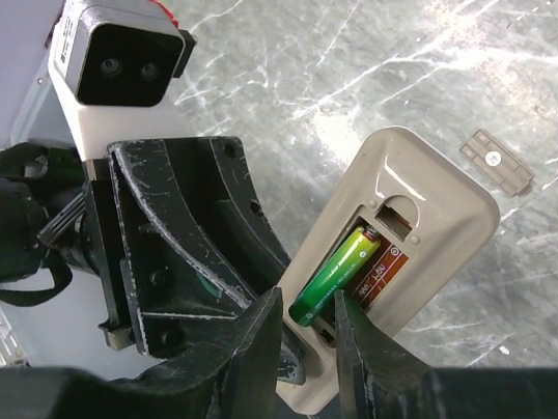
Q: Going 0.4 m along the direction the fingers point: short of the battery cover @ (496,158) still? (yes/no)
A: no
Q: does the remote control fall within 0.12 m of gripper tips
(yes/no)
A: yes
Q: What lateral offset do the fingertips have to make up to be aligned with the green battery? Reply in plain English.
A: It's 0.010 m to the right.
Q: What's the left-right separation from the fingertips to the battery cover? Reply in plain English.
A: Probably 0.140 m to the right.
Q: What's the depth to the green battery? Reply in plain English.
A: Roughly 0.143 m from the viewpoint.
